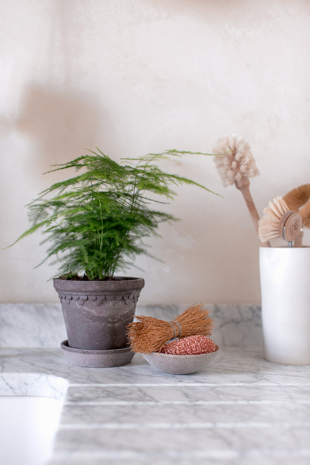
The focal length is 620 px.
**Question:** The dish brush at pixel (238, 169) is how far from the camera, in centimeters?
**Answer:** 97.9cm

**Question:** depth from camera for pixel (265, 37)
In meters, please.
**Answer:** 1.108m

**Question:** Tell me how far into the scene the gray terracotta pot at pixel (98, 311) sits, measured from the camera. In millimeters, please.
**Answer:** 912mm

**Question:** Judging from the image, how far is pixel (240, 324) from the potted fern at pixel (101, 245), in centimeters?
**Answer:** 30.5cm

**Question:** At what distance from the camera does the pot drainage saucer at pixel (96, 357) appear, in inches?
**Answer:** 36.0in

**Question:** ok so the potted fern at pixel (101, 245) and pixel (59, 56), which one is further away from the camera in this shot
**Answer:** pixel (59, 56)

